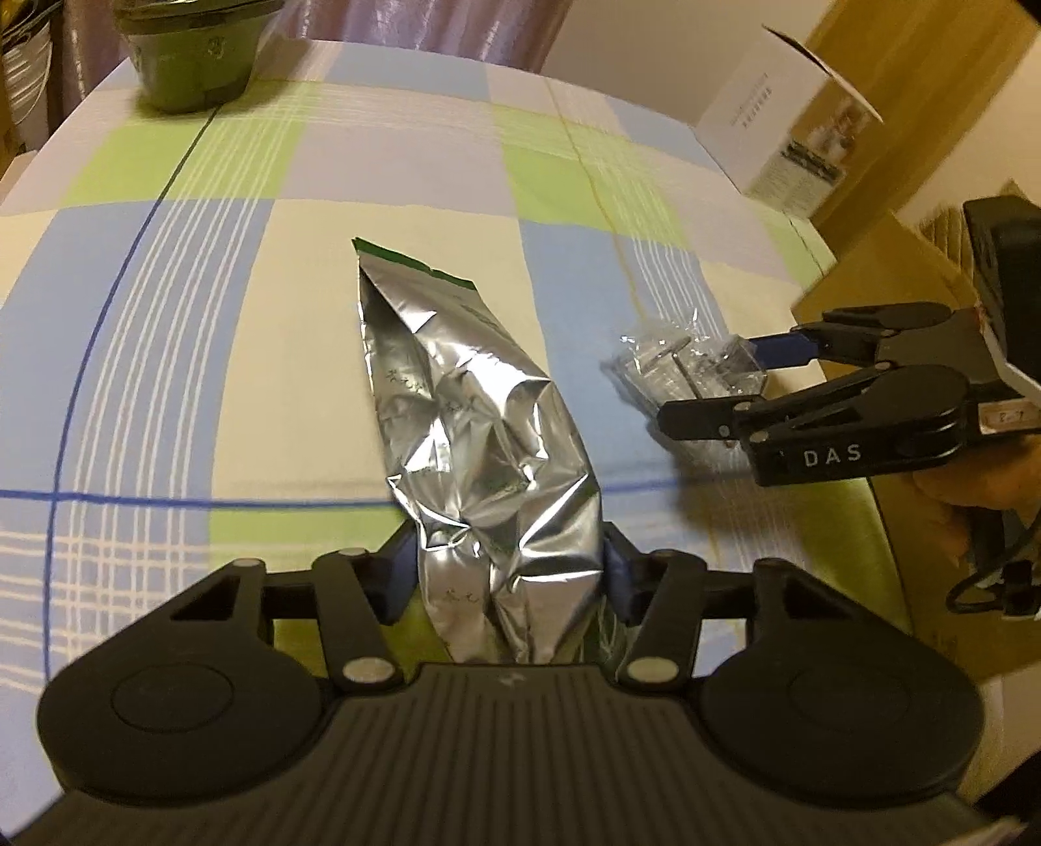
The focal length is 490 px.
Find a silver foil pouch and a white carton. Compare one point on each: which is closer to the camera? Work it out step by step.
Silver foil pouch: pixel (474, 423), depth ≈ 14.2 cm
White carton: pixel (788, 131), depth ≈ 37.9 cm
Comparison: 14.2 < 37.9
Closer to the camera: silver foil pouch
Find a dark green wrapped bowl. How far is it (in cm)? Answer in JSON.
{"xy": [192, 55], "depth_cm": 19.7}
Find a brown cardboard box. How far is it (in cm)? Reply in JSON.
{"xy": [904, 274], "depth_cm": 24.9}
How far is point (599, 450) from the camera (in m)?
0.219
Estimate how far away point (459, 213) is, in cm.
27.0
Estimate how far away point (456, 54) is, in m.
1.077
